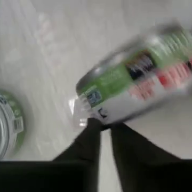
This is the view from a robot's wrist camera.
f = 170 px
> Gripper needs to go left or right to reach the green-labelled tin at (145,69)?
Right
